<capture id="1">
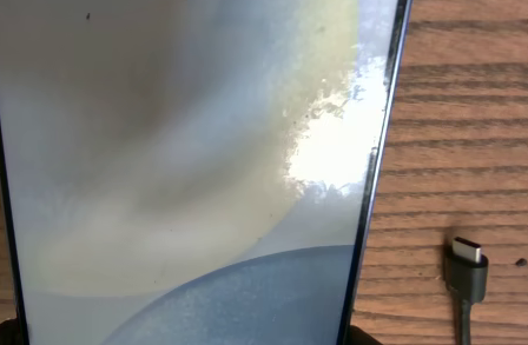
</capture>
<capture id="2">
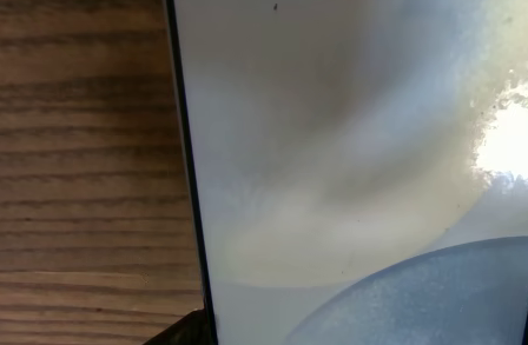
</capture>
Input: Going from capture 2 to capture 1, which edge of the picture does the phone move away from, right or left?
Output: right
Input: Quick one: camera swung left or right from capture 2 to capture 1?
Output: right
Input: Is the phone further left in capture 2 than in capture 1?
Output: no
